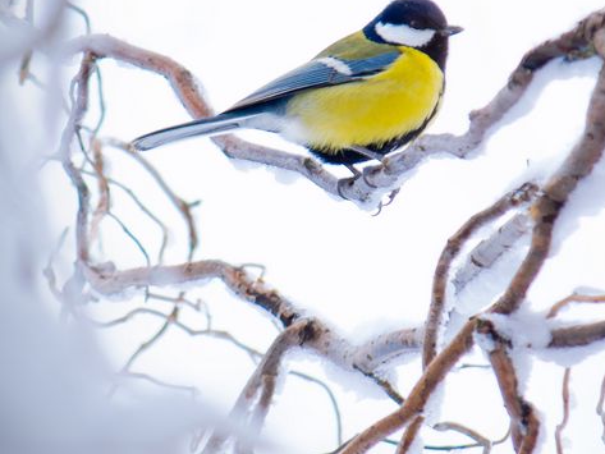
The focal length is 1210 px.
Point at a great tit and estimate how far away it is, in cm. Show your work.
Location: (349, 90)
Endpoints: (134, 146), (459, 30)
Size in the image = sqrt((459 - 134)^2 + (146 - 30)^2) = 345 px
Real size ≈ 13.0 cm
Depth = focal length * real size / size in the image = 1210 * 13.0 / 345 = 45.6 cm
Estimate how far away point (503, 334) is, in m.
0.237
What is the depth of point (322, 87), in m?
0.460
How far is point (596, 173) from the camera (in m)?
0.226
